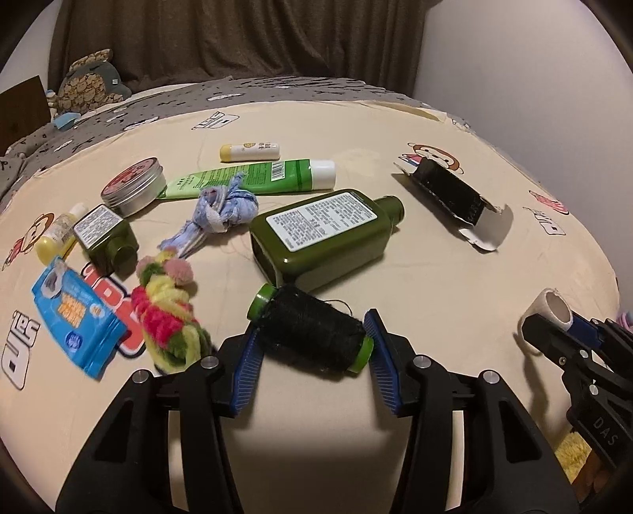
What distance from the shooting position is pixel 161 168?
184 millimetres

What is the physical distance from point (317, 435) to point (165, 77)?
1.64 metres

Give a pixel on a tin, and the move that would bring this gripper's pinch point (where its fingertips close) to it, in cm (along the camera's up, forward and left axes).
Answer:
(133,188), offset (9.0, 2.5, 15.2)

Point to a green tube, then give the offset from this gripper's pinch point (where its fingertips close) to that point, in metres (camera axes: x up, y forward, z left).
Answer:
[253,178], offset (0.100, 0.067, 0.054)

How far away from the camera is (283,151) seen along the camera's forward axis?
261mm

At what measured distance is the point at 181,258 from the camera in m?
0.14

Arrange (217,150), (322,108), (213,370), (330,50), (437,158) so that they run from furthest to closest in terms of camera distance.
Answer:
(330,50), (322,108), (437,158), (217,150), (213,370)

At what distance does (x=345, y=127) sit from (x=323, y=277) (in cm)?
29.8

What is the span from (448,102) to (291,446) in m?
1.80

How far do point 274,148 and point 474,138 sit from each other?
47.9cm

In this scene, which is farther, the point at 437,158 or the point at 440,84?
the point at 440,84

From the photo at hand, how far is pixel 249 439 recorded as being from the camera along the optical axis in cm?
7.7

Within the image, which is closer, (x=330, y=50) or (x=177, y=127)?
(x=177, y=127)

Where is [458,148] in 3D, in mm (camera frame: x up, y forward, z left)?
(194, 359, -258)

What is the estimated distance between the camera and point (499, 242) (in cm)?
16.7

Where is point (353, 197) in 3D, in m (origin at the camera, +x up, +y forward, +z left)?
(0.037, 0.153, -0.024)

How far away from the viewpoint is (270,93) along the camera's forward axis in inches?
20.28

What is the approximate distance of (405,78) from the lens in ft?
4.25

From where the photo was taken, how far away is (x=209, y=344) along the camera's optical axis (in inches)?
3.98

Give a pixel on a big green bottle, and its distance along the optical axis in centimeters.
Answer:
[329,233], 12.7 centimeters

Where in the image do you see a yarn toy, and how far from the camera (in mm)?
(165,312), 90 mm

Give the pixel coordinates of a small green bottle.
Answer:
[107,233]

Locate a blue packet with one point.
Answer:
[74,316]
